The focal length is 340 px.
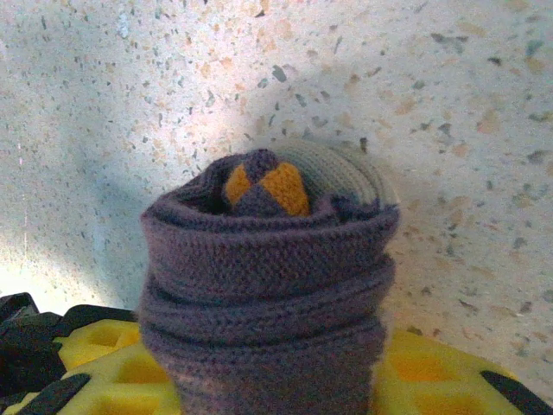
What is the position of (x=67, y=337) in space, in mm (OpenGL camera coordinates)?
(-74, -45, -118)

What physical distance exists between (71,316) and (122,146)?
0.230ft

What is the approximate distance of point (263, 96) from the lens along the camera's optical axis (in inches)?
3.65

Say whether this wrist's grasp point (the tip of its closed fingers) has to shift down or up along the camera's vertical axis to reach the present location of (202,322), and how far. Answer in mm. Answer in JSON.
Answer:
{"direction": "up", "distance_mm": 16}

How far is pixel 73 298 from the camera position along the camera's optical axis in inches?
8.81

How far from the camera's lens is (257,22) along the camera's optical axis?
0.088 metres

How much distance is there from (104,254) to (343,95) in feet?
0.505

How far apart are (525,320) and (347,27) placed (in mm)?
73

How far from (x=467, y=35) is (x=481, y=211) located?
0.112ft

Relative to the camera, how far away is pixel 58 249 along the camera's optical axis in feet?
0.711

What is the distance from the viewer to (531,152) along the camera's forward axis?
0.201 ft

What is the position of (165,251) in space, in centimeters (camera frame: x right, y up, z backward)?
(-2.0, -0.7, -6.1)

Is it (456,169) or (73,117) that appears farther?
(73,117)

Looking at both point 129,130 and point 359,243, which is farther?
point 129,130

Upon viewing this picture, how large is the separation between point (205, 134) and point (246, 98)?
2.1cm

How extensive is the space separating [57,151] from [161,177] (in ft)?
0.300

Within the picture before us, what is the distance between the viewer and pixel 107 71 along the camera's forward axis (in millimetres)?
134

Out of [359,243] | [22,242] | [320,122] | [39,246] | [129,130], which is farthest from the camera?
[22,242]

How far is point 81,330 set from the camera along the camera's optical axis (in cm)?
12.3

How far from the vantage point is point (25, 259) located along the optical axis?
10.48 inches

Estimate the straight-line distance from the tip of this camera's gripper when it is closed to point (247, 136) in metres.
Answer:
0.058

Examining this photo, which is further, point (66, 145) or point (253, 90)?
point (66, 145)

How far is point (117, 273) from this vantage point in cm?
17.4

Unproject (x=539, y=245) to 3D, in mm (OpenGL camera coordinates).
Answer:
(50, -7, -64)

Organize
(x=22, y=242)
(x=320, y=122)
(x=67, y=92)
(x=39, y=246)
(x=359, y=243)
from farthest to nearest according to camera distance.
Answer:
(x=22, y=242), (x=39, y=246), (x=67, y=92), (x=320, y=122), (x=359, y=243)

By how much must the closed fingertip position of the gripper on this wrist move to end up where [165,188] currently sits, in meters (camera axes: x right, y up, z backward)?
(-0.045, 0.043, -0.037)

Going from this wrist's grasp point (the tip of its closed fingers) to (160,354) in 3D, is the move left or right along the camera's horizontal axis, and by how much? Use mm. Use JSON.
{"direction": "left", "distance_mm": 22}
